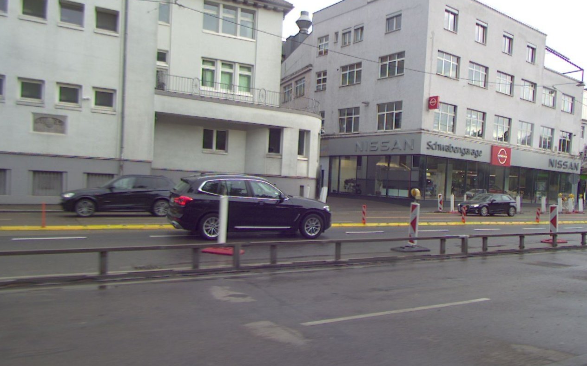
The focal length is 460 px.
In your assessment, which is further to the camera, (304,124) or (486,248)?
(304,124)

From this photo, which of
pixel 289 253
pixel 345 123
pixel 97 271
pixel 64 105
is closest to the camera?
pixel 97 271

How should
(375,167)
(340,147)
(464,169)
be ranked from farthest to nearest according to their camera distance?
(375,167), (340,147), (464,169)

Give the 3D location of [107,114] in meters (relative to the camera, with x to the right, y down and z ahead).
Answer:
(-9.27, -3.28, 23.56)

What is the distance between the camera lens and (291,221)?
42.3 ft

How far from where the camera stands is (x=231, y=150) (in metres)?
28.4

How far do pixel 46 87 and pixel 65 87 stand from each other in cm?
97

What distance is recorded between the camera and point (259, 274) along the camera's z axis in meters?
8.22

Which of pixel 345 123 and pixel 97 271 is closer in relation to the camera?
pixel 97 271

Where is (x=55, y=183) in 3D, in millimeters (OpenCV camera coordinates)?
(-11548, 46, 22924)

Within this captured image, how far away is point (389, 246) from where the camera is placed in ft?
33.5

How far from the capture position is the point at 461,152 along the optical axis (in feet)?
123

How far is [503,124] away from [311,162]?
2210cm

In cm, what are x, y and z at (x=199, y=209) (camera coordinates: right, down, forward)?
(-239, 65, 1175)

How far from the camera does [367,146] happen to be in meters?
39.2

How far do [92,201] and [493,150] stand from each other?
112 ft

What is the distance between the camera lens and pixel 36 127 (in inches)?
881

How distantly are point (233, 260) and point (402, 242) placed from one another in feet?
18.7

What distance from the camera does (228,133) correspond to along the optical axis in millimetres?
28283

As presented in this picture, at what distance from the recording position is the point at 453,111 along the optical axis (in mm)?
37362

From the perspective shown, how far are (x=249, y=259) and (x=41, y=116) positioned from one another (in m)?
17.6

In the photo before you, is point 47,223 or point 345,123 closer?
point 47,223

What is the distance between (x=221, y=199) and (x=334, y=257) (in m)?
2.90
